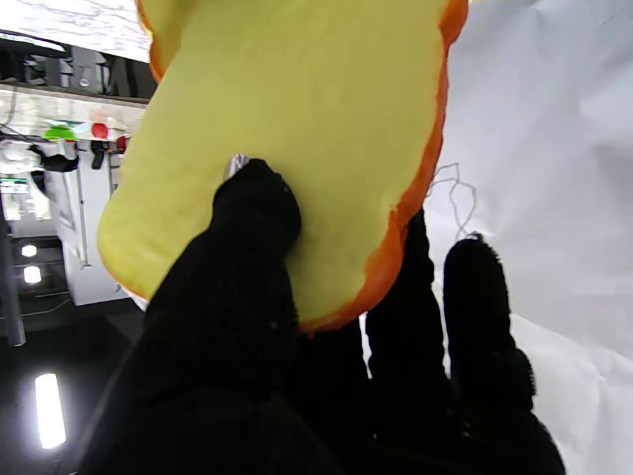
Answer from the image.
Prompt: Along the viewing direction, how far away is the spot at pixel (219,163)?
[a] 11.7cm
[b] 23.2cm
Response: [a]

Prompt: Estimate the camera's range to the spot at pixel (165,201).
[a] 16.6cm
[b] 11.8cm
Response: [b]

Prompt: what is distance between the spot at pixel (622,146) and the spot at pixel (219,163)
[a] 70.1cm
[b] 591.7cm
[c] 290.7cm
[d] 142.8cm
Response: [a]

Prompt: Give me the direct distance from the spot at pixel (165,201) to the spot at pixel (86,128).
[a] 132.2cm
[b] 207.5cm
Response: [b]

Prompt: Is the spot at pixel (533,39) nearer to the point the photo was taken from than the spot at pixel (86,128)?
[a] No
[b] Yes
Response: [b]

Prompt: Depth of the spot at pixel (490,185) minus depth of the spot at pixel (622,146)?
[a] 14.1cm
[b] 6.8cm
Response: [a]

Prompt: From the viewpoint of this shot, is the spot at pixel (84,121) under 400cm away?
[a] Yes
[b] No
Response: [a]

